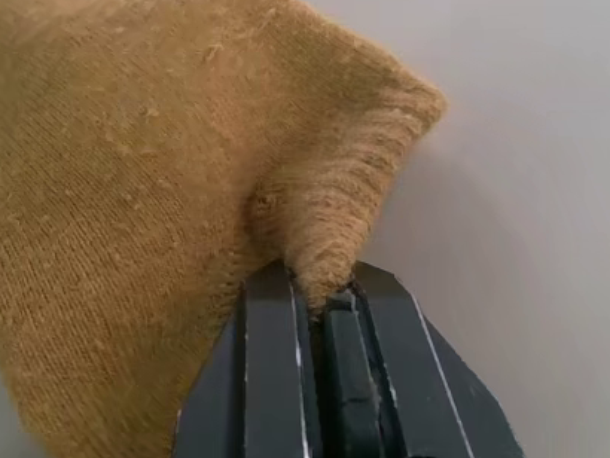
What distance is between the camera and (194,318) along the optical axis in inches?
3.74

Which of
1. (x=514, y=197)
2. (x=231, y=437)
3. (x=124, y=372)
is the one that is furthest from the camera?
(x=514, y=197)

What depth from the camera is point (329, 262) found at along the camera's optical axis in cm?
8.4

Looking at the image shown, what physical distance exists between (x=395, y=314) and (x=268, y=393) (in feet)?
0.065

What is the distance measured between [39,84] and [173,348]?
5.5cm

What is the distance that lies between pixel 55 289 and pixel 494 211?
7.7 cm

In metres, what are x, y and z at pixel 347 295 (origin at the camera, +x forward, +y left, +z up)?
(0.080, -0.006, -0.009)

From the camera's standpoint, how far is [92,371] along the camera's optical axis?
8.5 cm

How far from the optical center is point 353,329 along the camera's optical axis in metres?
0.072

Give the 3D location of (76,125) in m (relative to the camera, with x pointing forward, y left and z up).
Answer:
(0.101, 0.041, 0.019)

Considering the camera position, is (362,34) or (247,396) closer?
(247,396)

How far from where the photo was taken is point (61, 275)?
0.091 m

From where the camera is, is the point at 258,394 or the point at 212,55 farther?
the point at 212,55

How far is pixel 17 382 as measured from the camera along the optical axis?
0.270 feet

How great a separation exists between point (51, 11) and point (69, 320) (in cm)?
6.4

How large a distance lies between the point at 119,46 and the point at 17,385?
0.208 feet

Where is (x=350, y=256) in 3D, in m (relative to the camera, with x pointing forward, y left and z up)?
(0.086, -0.006, -0.004)

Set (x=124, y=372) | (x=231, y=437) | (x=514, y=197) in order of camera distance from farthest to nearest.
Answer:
(x=514, y=197) > (x=124, y=372) > (x=231, y=437)

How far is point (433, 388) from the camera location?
0.213 ft

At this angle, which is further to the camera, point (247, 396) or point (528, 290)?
point (528, 290)

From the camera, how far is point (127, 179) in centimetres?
10.0

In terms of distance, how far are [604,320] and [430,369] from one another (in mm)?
49

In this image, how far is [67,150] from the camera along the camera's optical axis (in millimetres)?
100
